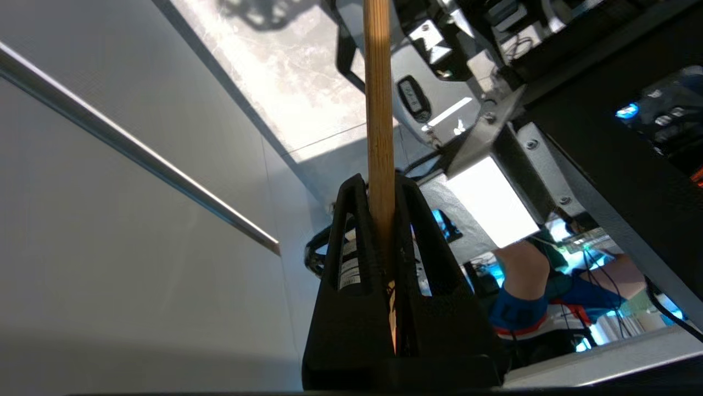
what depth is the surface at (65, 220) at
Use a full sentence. The camera sees the surface at (65, 220) at a depth of 31.3 cm.
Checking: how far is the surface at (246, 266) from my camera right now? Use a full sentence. The distance from the camera to the surface at (246, 266) comes out to 60.2 cm.
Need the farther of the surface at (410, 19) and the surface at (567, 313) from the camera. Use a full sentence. Ranking the surface at (410, 19) and the surface at (567, 313) by depth, the farther comes out as the surface at (567, 313).
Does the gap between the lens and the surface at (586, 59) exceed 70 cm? no
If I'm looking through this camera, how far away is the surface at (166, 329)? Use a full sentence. Looking through the camera, the surface at (166, 329) is about 37.1 cm away.
